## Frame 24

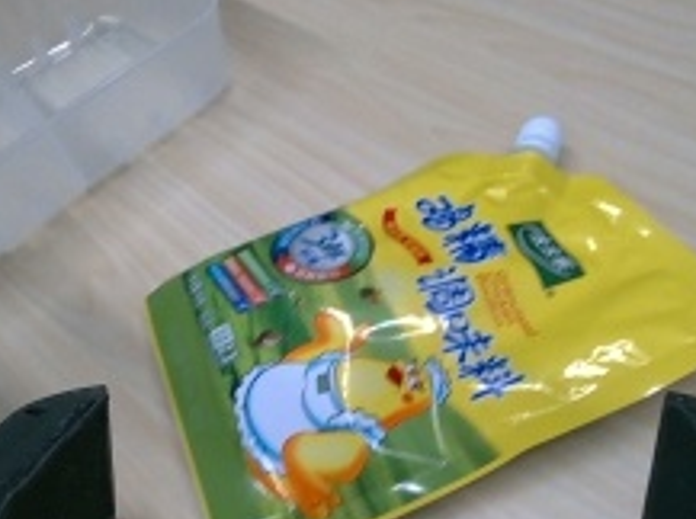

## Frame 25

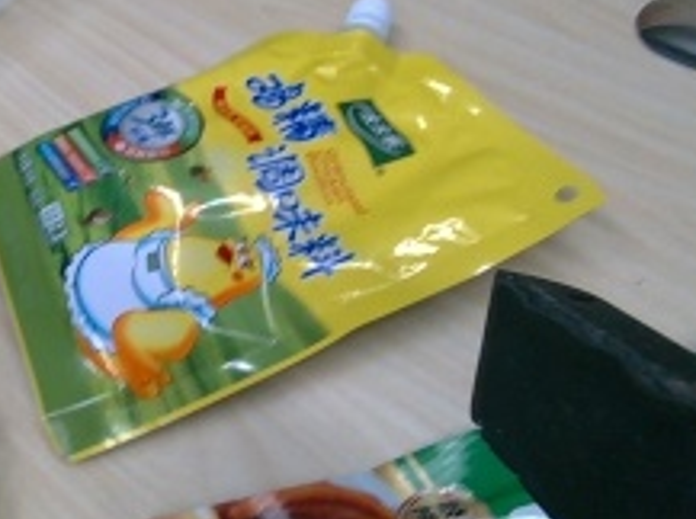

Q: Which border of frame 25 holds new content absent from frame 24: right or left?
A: Right.
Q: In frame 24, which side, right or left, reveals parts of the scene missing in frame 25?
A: Left.
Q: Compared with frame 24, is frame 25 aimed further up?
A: No.
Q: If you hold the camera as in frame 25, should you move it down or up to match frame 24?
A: Up.
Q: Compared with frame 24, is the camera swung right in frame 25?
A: Yes.
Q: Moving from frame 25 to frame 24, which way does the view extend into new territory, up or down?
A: Up.
